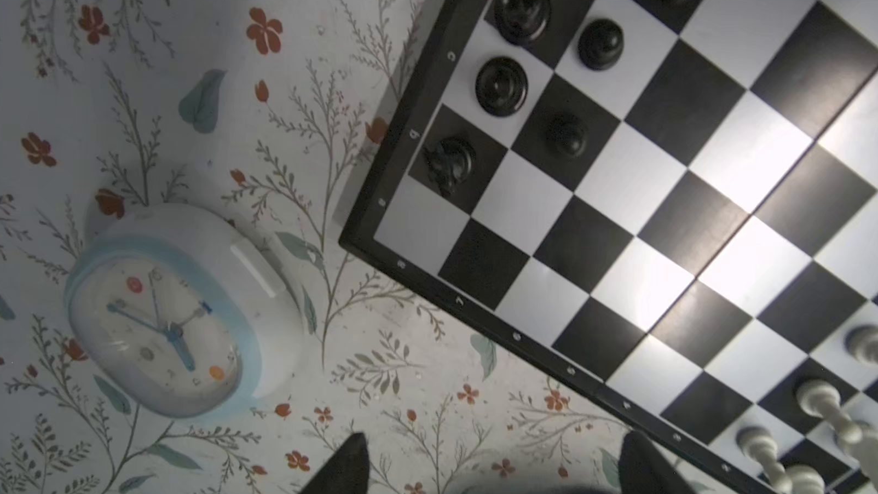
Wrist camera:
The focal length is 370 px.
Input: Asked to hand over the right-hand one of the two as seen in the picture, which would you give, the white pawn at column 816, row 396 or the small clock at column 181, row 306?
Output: The white pawn.
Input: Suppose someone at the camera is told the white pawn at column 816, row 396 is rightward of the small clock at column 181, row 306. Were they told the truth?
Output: Yes.
